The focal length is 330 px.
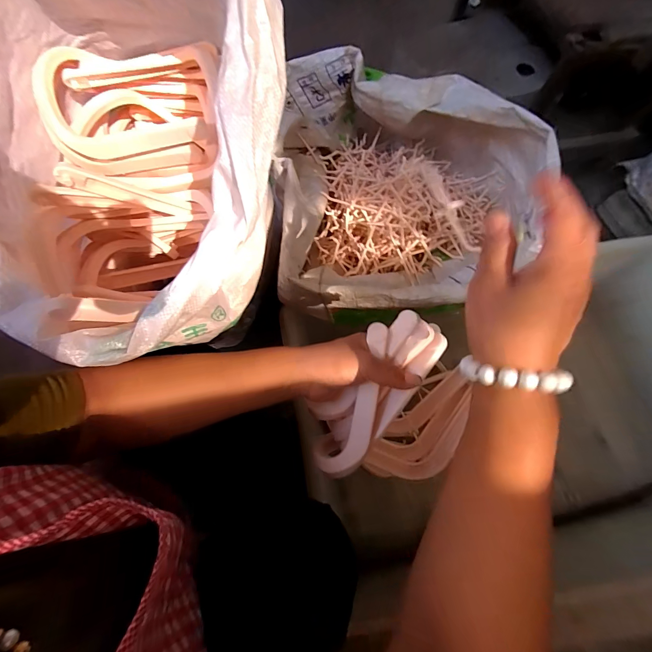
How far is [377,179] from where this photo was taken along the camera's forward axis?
73.3 cm

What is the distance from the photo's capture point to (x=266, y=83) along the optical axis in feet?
0.805

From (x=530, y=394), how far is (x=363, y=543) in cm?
77.0

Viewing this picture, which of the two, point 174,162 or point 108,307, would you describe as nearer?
point 108,307

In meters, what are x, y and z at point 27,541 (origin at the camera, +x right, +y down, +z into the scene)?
(-0.167, 0.119, 0.184)

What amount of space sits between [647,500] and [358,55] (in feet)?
3.900

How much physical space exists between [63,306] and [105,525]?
6.37 inches

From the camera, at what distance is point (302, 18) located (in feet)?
5.487

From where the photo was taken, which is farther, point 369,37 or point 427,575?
point 369,37

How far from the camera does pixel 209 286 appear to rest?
275 mm

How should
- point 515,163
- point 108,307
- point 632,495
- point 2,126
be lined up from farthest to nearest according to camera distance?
point 632,495, point 515,163, point 2,126, point 108,307

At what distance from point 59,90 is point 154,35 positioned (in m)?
0.138

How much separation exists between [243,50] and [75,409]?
327mm

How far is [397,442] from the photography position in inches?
19.73

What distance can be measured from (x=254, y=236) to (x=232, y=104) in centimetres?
11.8

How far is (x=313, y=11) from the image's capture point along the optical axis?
160.4cm

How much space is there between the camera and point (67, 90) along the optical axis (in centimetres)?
38.5

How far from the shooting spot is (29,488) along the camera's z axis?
227 millimetres

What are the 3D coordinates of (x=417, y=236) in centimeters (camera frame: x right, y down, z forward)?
(19.0, -19.2, 68.9)

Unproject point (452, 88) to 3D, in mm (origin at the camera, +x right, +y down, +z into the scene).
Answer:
(271, -516, 691)

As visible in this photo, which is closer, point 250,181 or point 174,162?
point 250,181

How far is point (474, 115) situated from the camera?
0.634 metres

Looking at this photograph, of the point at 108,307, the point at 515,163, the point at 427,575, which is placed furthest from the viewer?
the point at 515,163
